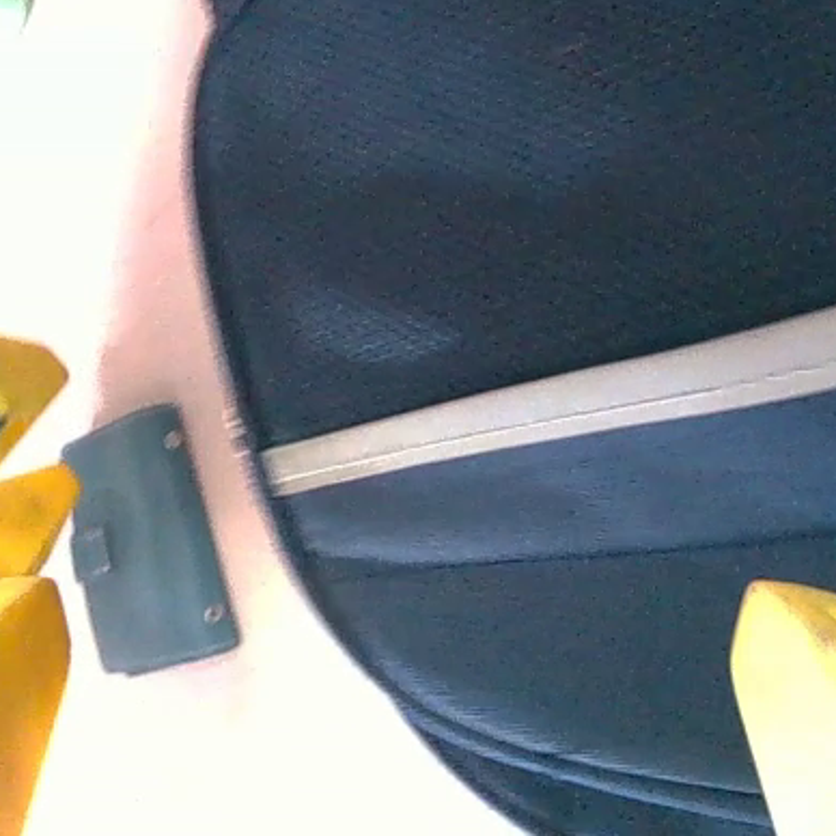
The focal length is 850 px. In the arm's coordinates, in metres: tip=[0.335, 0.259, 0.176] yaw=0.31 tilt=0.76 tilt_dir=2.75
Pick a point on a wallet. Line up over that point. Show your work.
Wallet: pixel (147, 541)
Spot straight below the gripper: (576, 535)
Offset right in the picture ~ -0.241 m
Offset up in the picture ~ -0.064 m
Picture right, in the arm's axes = (cos(yaw), sin(yaw)) = (cos(0.31), sin(0.31)) = (0.952, 0.305)
Picture up, in the arm's axes = (-sin(yaw), cos(yaw)) = (-0.305, 0.952)
Move = offset right * picture right + offset up * picture up = -0.241 * (0.952, 0.305) + (-0.064) * (-0.305, 0.952) = (-0.210, -0.134) m
Target = tip + move = (0.335, 0.259) + (-0.210, -0.134) = (0.125, 0.125) m
Length of the move = sqrt((-0.210)**2 + (-0.134)**2) = 0.249 m
Lined up to begin with (within 0.02 m)? 0.249 >= 0.02, so no
